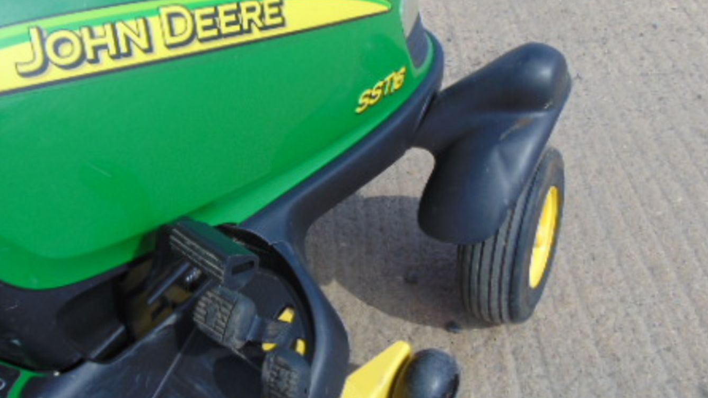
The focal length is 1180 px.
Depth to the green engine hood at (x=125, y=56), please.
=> Approx. 61.6 in.
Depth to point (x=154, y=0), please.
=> Approx. 62.7 in.
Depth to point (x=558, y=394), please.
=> Approx. 83.7 in.
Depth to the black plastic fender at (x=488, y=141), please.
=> Approx. 78.5 in.
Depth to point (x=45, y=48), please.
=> Approx. 59.1 in.
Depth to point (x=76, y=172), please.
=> Approx. 61.7 in.
